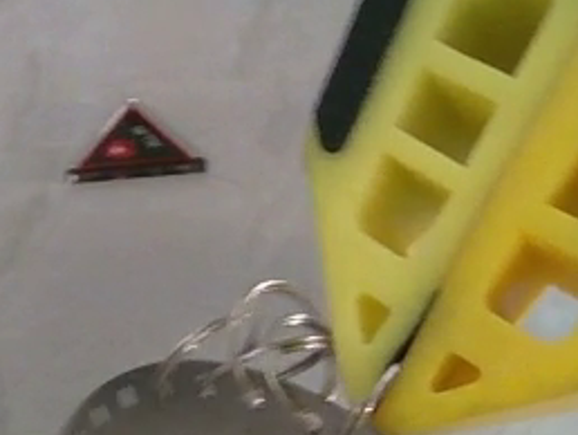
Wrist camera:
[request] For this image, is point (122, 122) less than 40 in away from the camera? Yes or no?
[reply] Yes.
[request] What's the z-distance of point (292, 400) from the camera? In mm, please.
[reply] Approximately 141 mm.
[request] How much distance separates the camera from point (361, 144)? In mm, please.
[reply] Approximately 114 mm.
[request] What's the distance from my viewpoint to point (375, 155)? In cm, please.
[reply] Approximately 11.3 cm.
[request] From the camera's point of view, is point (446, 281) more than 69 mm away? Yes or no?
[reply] Yes.
